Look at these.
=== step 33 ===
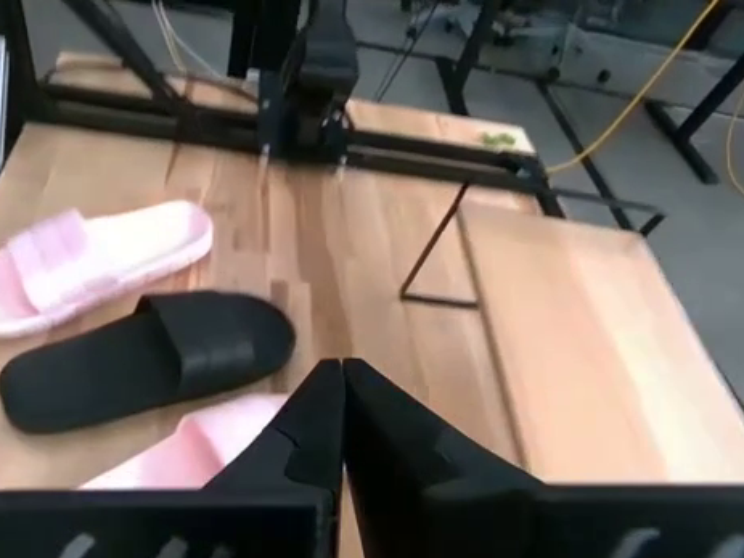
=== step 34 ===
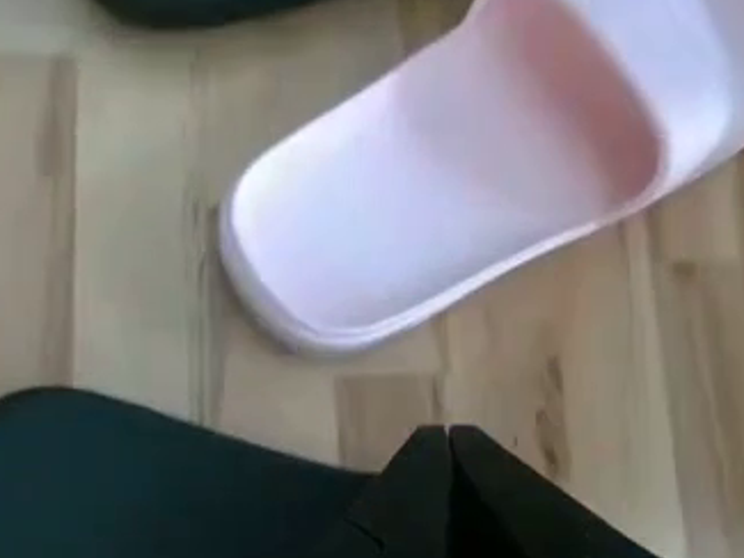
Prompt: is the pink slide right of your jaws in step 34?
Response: Yes

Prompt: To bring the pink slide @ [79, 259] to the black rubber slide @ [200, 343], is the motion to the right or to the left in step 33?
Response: Right

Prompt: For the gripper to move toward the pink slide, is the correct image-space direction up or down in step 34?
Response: Up

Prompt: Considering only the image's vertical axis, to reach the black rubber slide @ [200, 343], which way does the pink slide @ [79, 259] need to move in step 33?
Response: Down

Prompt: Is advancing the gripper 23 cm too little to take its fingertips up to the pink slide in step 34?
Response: No

